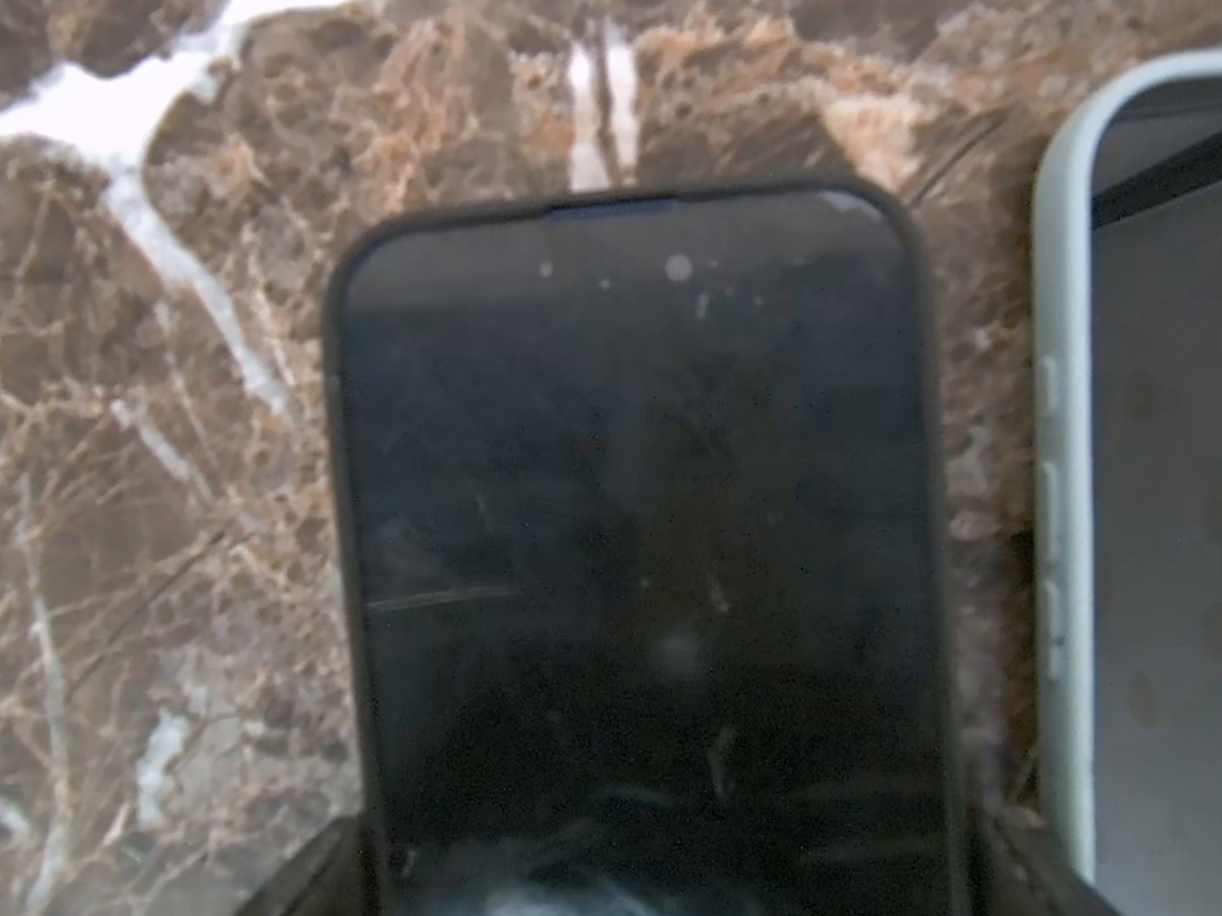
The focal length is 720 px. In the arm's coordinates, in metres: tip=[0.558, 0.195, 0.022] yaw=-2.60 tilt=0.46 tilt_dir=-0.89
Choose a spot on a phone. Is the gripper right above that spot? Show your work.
Phone: pixel (634, 397)
Where the gripper would land: (665, 852)
Error right in the picture ≈ -0.004 m
Error up in the picture ≈ 0.056 m
Picture right, in the arm's axes = (cos(yaw), sin(yaw)) = (cos(-2.60), sin(-2.60)) = (-0.857, -0.516)
Picture up, in the arm's axes = (-sin(yaw), cos(yaw)) = (0.516, -0.857)
Move = error right × picture right + error up × picture up = -0.004 × (-0.857, -0.516) + 0.056 × (0.516, -0.857) = (0.032, -0.046) m
Target = tip + move = (0.558, 0.195) + (0.032, -0.046) = (0.590, 0.149) m
Length of the move = √(0.032² + (-0.046)²) = 0.056 m
Lined up (within 0.02 m)? 0.056 ≥ 0.02, so no
